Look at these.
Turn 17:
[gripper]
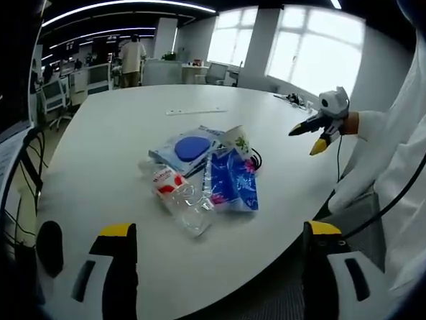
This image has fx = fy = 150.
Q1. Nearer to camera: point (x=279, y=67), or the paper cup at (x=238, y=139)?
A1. paper cup at (x=238, y=139)

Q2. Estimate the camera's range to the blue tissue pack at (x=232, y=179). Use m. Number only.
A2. 0.274

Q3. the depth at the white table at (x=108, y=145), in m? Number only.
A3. 0.355

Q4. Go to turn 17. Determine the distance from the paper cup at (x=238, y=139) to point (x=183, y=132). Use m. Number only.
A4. 0.202

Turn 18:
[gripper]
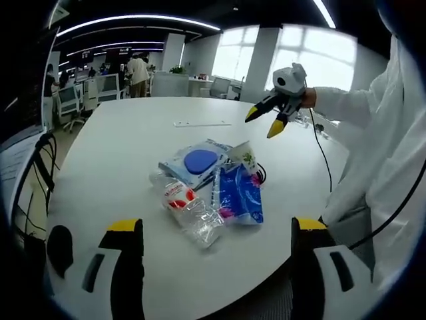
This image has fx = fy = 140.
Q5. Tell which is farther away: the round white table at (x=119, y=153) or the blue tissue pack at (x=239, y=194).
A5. round white table

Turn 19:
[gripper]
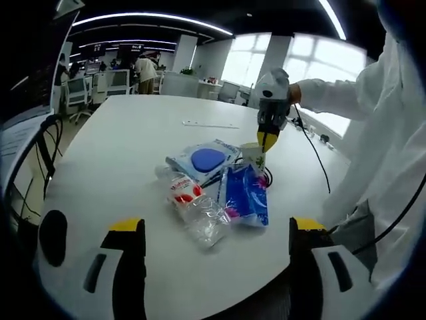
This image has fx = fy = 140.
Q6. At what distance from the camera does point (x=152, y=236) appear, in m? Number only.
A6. 0.178

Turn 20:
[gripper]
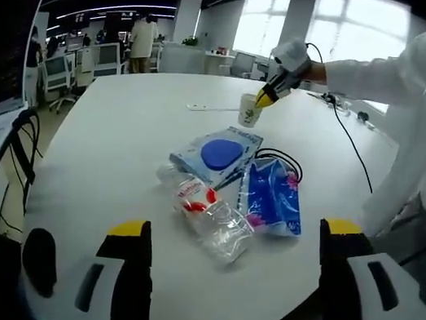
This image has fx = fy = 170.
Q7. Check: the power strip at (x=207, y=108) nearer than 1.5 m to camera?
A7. yep

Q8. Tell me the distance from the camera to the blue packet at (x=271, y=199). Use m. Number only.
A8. 0.245

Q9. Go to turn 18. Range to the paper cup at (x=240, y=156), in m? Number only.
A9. 0.334

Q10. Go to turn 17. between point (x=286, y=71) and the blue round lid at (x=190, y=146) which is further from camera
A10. point (x=286, y=71)

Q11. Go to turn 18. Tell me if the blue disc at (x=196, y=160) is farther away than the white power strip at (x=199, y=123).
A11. nope

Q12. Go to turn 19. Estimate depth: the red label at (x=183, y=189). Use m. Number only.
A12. 0.212

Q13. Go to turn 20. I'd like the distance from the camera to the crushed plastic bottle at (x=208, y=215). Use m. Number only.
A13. 0.202

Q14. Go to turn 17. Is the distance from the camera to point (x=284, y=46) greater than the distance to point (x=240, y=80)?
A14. nope

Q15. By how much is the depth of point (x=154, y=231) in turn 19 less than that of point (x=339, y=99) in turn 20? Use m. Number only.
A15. 1.152

